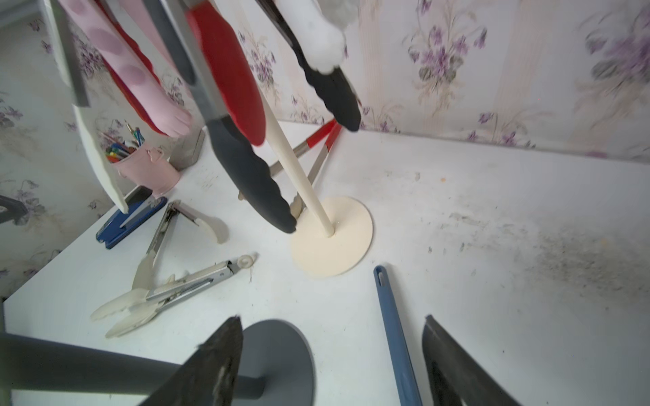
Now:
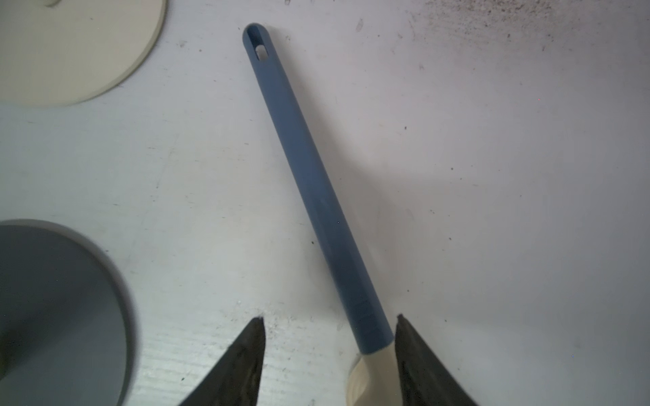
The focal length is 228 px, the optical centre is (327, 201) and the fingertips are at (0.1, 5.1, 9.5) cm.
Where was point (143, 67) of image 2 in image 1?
[354, 268]
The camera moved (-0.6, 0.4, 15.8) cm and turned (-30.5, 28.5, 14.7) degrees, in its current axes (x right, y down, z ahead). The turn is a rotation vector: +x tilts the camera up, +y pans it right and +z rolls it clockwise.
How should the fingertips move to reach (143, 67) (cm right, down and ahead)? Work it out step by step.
In image 1: (354, 268)
Lens distortion: small
Corrected for the turn = (354, 268) rotated by (30.5, -28.5, -14.7) degrees = (235, 149)
Disparity in x = 235 - 143 = 92 px
Pixels from centre = 235 - 327 = -92 px
Depth = (focal length * move right - pixels from centre * move ahead) / disparity = (228 * (-0.6) - (-92) * 15.8) / 92 = (-136.8 - (-1453.6)) / 92 = 1316.8 / 92 = 14.3 cm
Right of the camera: about -11.6 cm
Down from the camera: about -7.9 cm
From the fingertips = (right, down, depth) - fingertips = (-11.6, -7.9, 14.3) - (0.1, 5.1, 9.5) = (-11.7, -13.0, 4.8) cm
Between the fingers? no
